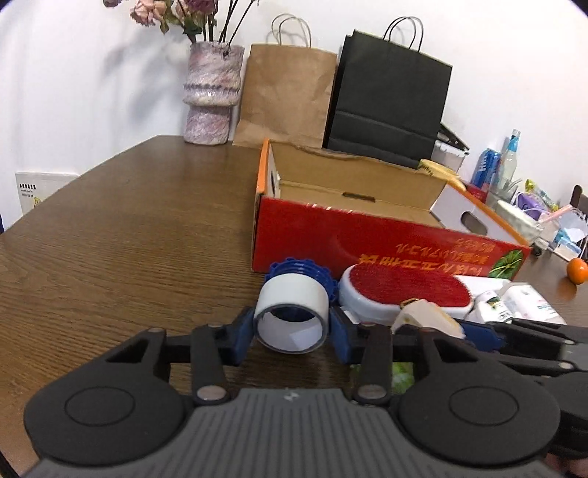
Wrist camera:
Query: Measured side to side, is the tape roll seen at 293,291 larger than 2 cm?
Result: Yes
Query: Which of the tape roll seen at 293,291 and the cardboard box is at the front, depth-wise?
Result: The tape roll
